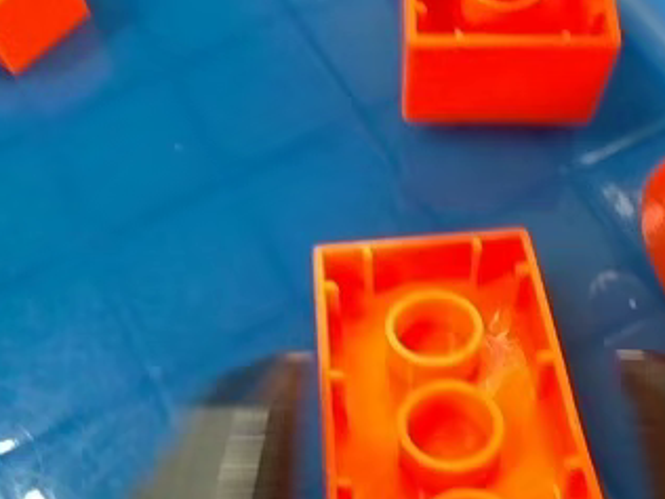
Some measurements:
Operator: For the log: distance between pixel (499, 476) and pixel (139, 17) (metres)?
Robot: 0.117 metres
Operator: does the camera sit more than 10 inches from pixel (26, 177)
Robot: no
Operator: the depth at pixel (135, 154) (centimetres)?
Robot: 15.5 centimetres
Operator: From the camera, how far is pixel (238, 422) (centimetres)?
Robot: 8.8 centimetres
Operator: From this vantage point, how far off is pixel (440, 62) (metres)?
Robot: 0.140 metres
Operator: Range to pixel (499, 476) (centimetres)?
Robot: 10.8 centimetres
